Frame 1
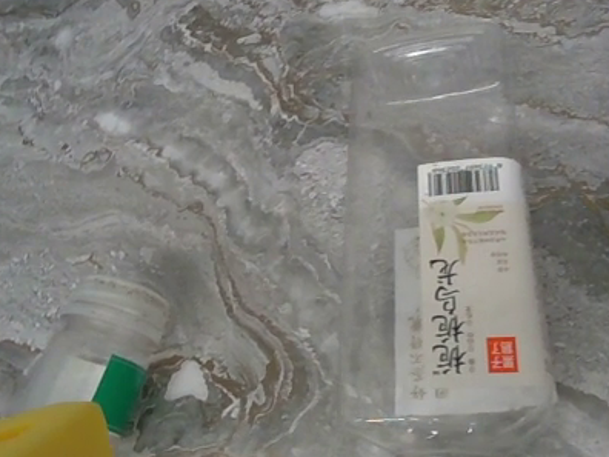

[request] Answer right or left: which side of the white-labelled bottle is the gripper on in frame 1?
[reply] Left
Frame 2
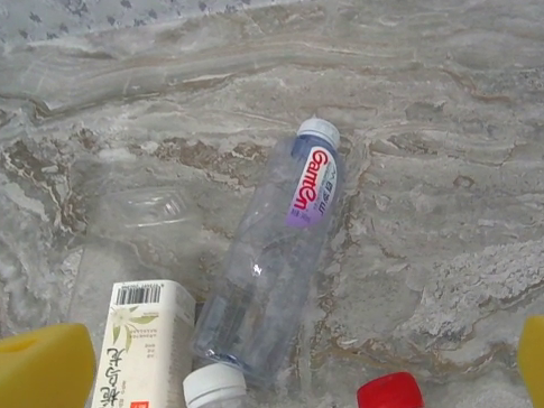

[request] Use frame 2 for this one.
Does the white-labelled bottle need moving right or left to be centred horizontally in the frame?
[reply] Right
